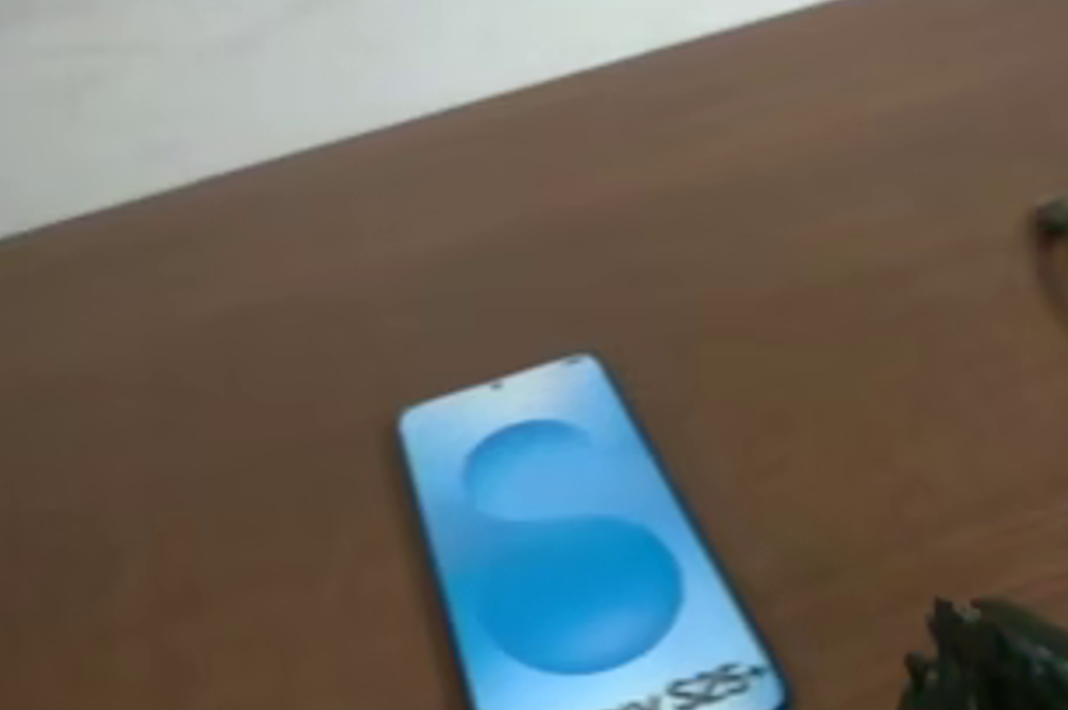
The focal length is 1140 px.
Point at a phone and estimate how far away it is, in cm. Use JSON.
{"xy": [625, 683], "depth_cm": 28.4}
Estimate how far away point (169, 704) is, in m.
0.320
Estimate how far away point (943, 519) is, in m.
0.315
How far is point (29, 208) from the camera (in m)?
0.621
